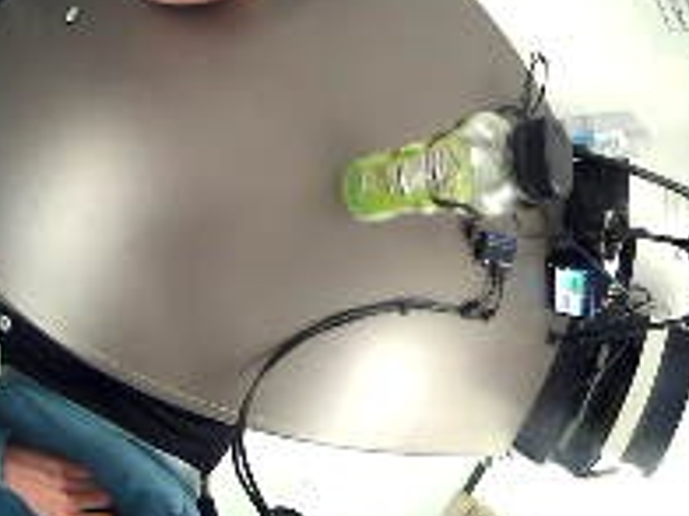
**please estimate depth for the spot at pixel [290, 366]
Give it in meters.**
0.269 meters.

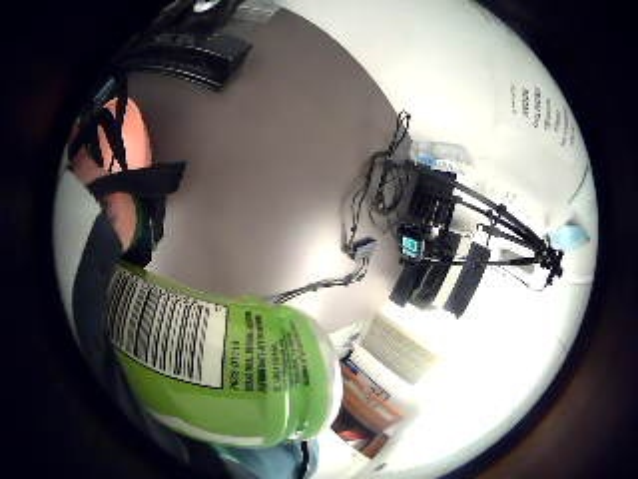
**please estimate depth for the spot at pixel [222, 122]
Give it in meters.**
0.159 meters.

